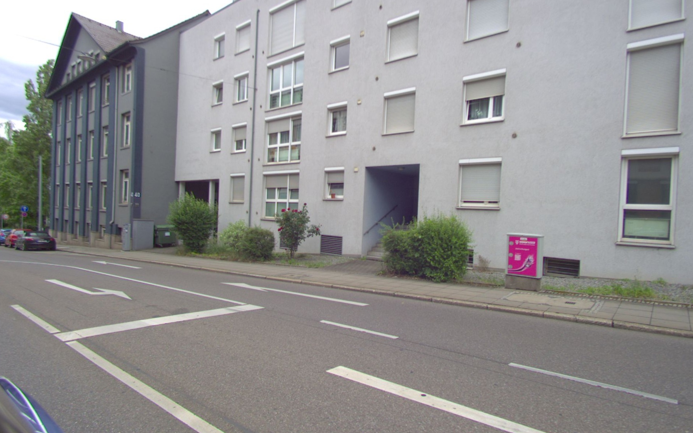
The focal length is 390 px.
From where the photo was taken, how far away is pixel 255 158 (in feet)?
66.4

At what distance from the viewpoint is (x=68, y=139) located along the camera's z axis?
3367cm

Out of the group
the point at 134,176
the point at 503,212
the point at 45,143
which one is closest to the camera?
the point at 503,212

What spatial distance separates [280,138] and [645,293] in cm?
1573

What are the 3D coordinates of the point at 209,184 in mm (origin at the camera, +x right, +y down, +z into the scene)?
(-8372, -1895, 23435)

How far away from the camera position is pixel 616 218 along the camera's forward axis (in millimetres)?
10318

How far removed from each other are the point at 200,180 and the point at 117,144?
7246mm

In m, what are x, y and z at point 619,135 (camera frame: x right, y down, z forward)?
(7.17, -2.07, 10.29)

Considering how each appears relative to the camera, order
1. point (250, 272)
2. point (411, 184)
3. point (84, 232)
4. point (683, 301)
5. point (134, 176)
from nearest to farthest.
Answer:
point (683, 301)
point (250, 272)
point (411, 184)
point (134, 176)
point (84, 232)

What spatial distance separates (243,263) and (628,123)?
1360cm

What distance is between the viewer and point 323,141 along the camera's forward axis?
17.1 metres

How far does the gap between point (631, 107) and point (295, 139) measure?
43.2 ft

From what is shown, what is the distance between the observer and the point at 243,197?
2116 centimetres

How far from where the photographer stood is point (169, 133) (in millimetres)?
25752

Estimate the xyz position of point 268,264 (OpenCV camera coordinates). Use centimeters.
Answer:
(-309, 185, 1522)

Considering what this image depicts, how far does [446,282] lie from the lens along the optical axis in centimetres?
1030

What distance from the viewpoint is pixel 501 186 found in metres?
12.3

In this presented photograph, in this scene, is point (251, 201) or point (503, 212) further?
point (251, 201)

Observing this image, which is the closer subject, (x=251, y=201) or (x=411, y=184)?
(x=411, y=184)

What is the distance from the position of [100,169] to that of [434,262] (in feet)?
90.0

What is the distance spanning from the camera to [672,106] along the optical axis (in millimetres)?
9765

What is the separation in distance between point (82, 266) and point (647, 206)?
63.1ft
